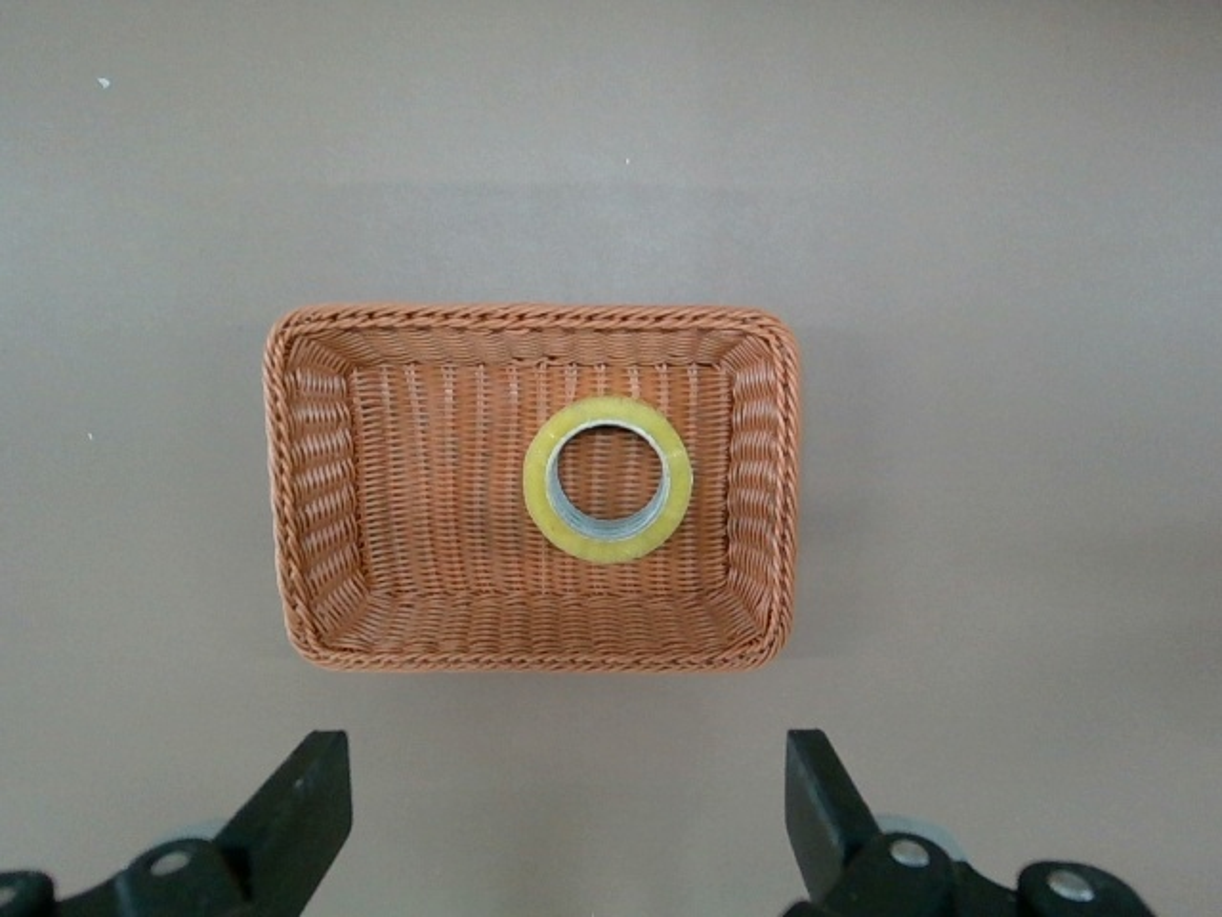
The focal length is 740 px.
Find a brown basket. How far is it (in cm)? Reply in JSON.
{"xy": [405, 409], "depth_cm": 53.2}
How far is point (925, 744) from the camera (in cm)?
57.5
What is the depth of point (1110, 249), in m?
0.526
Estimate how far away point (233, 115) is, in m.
0.505
